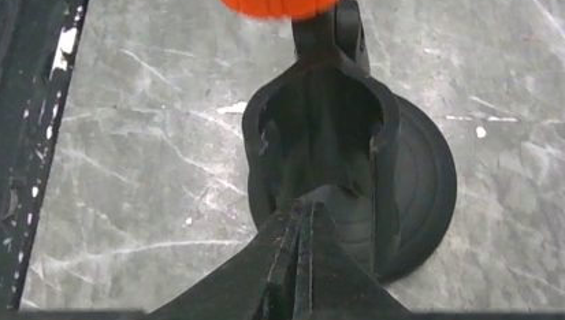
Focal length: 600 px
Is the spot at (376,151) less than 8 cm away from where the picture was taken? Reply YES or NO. NO
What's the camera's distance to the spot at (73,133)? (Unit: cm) 37.3 cm
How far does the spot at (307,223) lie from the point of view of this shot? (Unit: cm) 12.5 cm
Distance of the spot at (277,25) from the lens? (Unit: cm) 37.7 cm
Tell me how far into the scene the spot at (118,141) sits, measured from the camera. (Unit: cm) 36.7 cm
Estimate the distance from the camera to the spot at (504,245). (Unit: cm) 31.4 cm
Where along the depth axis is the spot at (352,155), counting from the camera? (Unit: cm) 18.0 cm
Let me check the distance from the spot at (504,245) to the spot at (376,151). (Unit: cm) 19.0 cm
